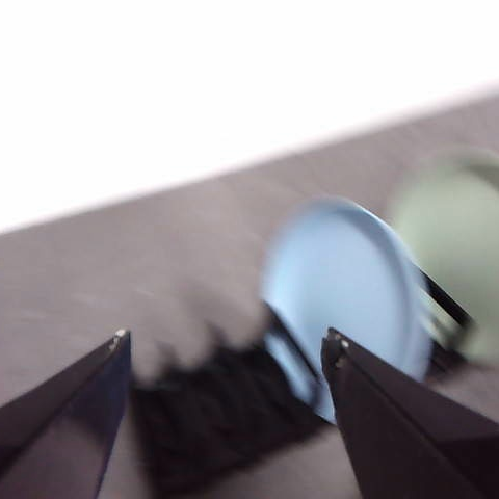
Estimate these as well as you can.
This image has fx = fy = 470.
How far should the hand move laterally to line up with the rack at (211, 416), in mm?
17 mm to the left
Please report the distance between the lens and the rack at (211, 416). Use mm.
474 mm
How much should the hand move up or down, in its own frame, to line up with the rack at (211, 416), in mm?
250 mm down
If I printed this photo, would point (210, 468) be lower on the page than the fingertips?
yes
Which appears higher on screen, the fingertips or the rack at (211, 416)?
the fingertips
